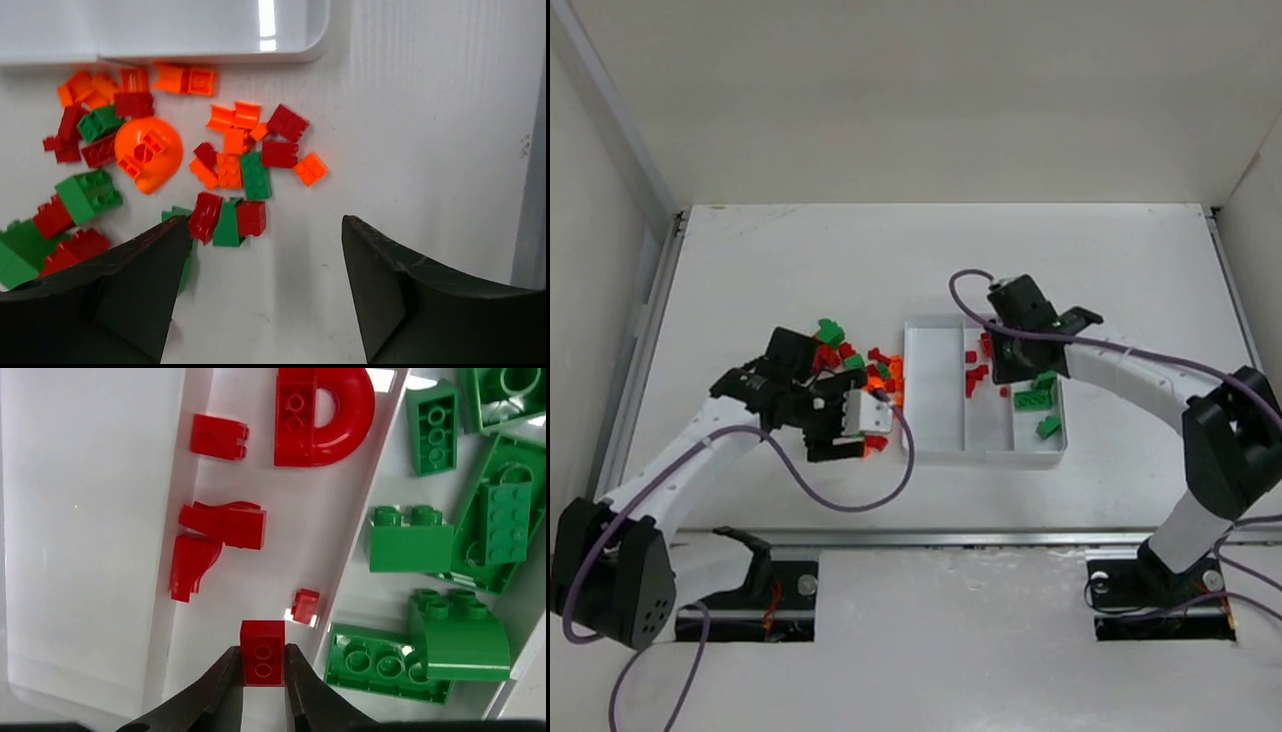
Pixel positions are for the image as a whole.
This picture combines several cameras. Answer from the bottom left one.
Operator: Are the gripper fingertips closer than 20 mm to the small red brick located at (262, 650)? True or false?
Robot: True
